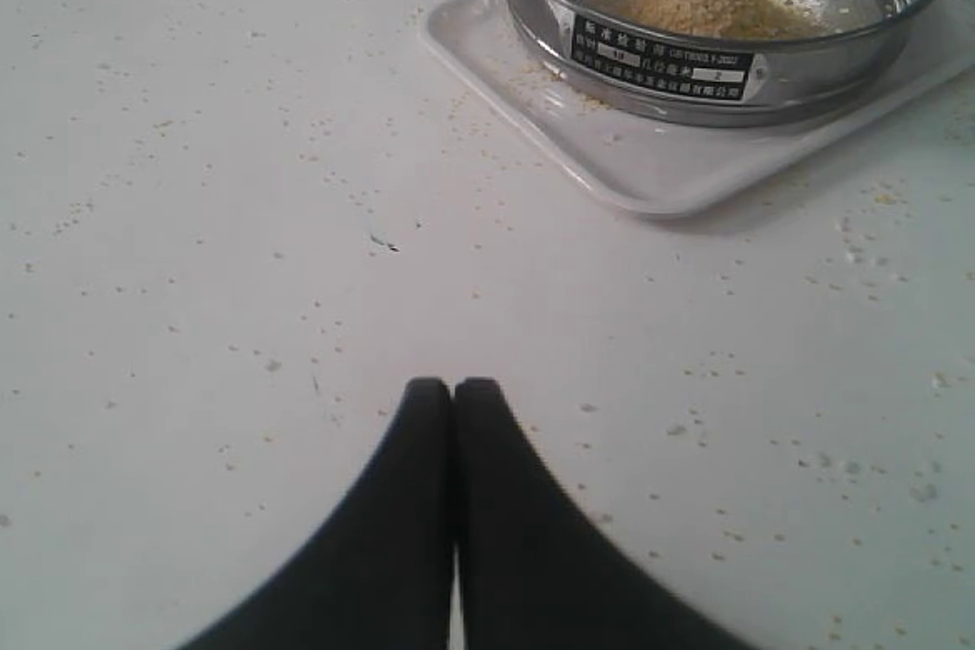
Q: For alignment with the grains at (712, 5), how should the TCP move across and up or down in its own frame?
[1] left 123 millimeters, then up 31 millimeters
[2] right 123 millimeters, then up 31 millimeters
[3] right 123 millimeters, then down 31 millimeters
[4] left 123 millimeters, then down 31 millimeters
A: [2] right 123 millimeters, then up 31 millimeters
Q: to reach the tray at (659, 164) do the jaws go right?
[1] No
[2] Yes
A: [2] Yes
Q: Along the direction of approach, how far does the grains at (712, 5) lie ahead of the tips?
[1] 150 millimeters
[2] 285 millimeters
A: [2] 285 millimeters
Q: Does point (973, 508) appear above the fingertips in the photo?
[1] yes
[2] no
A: [2] no
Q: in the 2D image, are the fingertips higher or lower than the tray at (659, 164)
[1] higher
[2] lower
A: [2] lower
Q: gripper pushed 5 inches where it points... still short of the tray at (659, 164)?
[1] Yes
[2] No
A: [1] Yes
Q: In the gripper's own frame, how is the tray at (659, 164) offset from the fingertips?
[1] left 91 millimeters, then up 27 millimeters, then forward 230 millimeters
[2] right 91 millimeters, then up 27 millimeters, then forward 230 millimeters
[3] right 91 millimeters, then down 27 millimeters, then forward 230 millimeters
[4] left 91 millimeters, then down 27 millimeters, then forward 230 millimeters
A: [3] right 91 millimeters, then down 27 millimeters, then forward 230 millimeters
